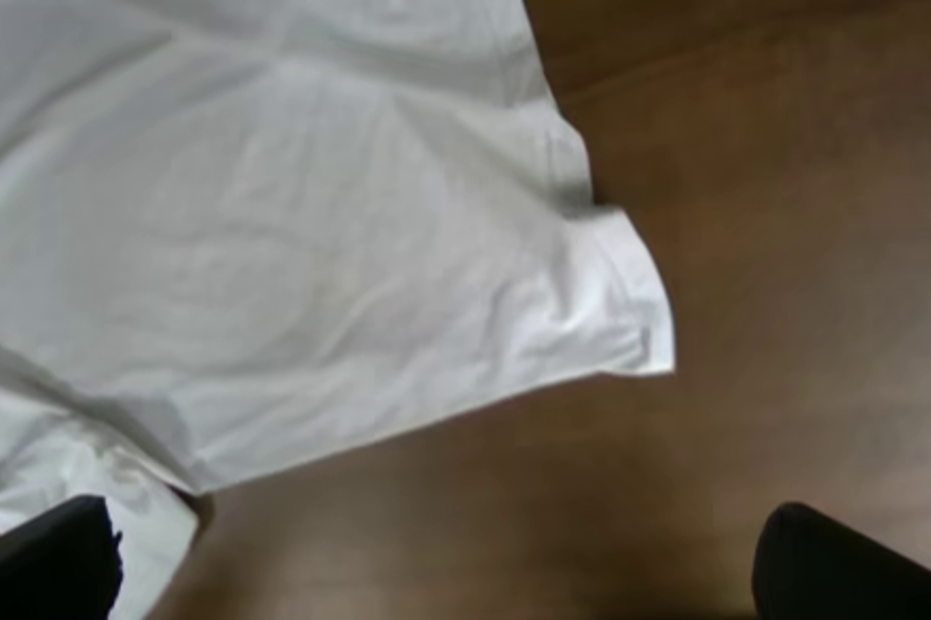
The gripper needs to line up with the white cloth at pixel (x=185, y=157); what side-to-side move does that take?
Answer:
16.4 centimeters to the left
How much distance separates the camera from the white cloth?
Answer:
approximately 44.0 centimeters
